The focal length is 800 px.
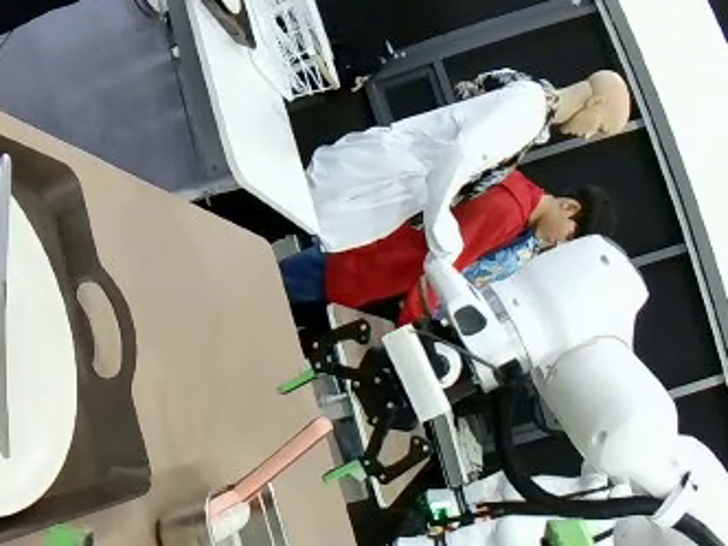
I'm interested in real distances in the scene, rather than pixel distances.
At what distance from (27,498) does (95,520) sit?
113 millimetres

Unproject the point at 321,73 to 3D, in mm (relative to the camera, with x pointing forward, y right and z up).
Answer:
(2206, -116, 565)

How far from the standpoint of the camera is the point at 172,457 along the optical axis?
0.72 metres

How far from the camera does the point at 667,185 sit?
4601mm

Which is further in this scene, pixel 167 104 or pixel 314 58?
pixel 167 104

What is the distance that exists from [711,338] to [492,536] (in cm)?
296.9

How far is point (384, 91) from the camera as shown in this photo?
5202 mm

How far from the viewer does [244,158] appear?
1.40 m

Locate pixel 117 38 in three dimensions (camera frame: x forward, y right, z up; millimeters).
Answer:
(3030, -983, 960)

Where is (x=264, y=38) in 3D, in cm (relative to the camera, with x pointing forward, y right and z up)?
(176.7, -22.3, 53.9)

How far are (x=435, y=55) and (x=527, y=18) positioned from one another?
2.175 ft

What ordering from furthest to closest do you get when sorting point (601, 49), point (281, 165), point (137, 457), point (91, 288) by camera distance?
point (601, 49) > point (281, 165) > point (91, 288) > point (137, 457)

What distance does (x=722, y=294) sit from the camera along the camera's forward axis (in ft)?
13.96

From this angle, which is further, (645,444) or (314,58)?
(314,58)

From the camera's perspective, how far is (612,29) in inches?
187.98

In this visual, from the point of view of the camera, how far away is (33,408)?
1.647ft

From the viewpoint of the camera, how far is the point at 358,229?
2069 millimetres

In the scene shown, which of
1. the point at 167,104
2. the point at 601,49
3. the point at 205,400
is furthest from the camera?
the point at 601,49

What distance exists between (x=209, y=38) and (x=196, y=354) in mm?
773

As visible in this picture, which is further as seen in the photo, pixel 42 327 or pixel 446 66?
pixel 446 66

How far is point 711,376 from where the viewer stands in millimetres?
4467

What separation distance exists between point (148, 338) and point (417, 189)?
54.08 inches
